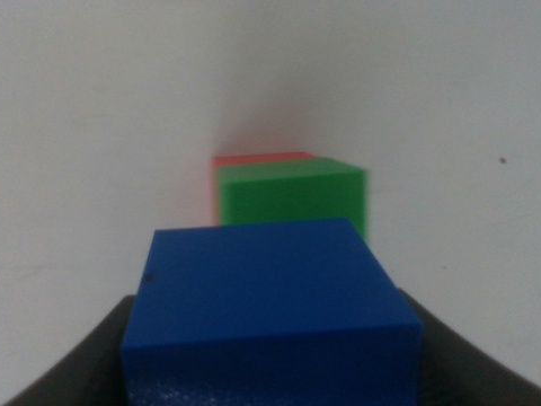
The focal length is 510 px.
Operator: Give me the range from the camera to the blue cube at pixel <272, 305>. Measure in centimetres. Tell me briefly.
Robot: Depth: 10.7 cm.
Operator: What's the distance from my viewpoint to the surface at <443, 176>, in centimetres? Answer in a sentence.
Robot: It's 27.7 cm away.
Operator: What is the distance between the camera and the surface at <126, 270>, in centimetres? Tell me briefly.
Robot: Close to 25.7 cm.
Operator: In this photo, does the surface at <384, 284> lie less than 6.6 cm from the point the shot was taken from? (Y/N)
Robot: N
